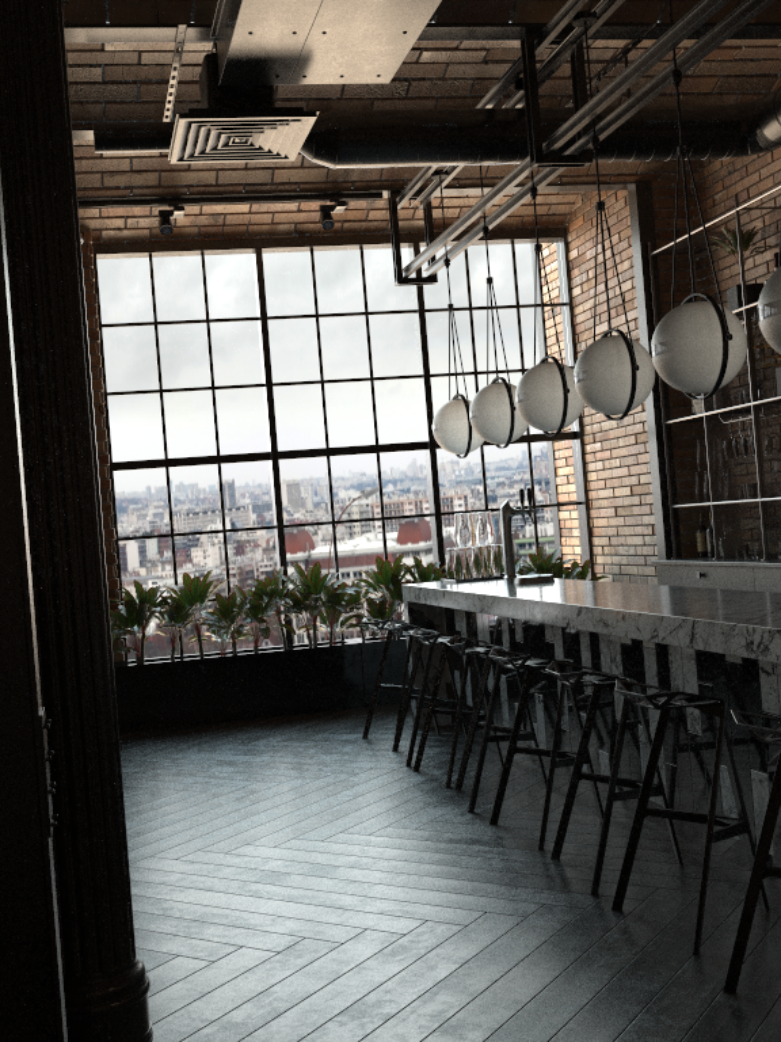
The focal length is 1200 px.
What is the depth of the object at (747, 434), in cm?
730.1
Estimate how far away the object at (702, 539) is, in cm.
812.9
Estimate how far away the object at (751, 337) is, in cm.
720.4
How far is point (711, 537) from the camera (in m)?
7.892
